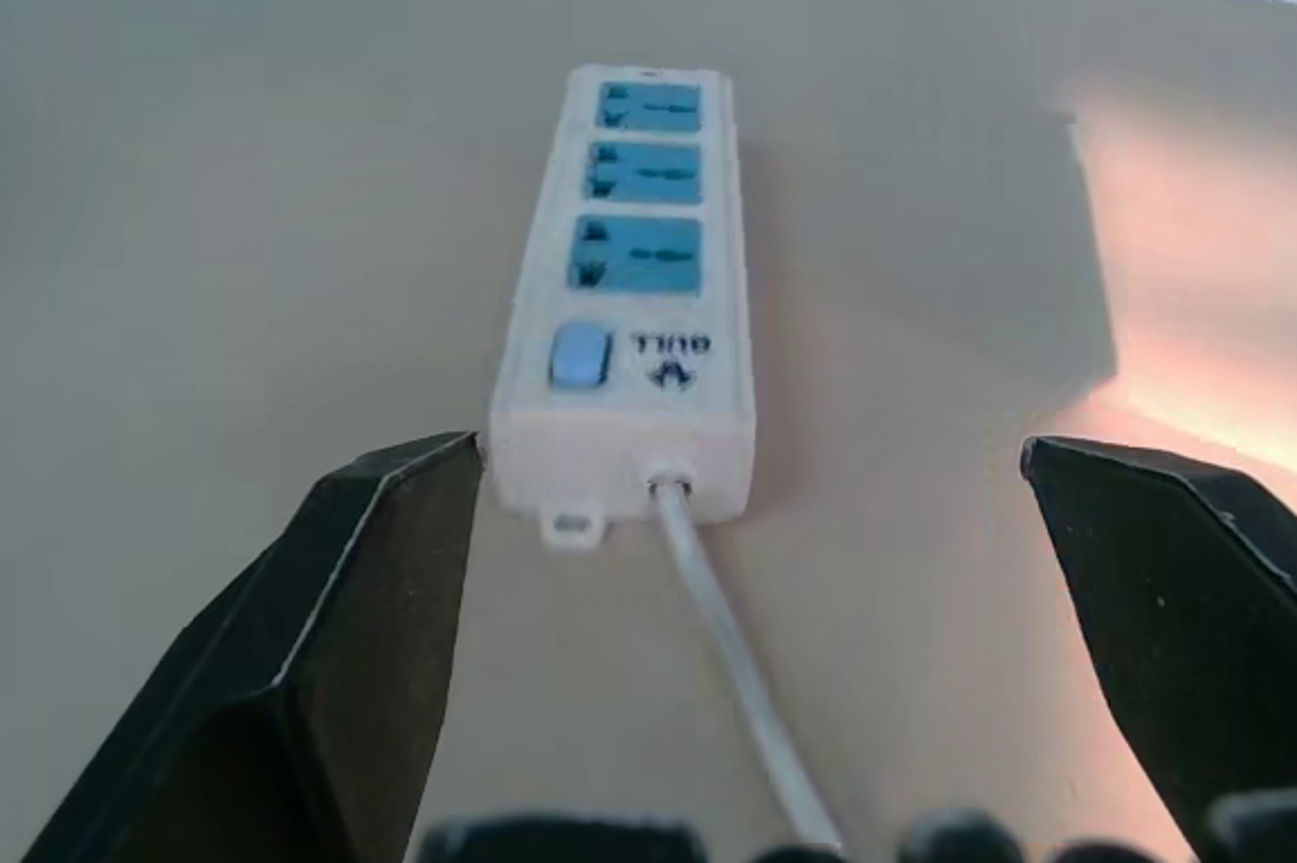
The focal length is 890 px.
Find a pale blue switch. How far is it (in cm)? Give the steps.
Location: (578, 342)
Edge pixels: (551, 355), (608, 355)
Apparent size = 608 - 551 = 57 px
Actual size ≈ 1.1 cm
Distance from the camera = focal length · actual size / apparent size = 890 · 1.1 / 57 = 17.2 cm
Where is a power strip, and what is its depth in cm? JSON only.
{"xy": [623, 396], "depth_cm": 17.6}
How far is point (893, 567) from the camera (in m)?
0.189
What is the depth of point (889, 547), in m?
0.193
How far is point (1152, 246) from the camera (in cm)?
28.4
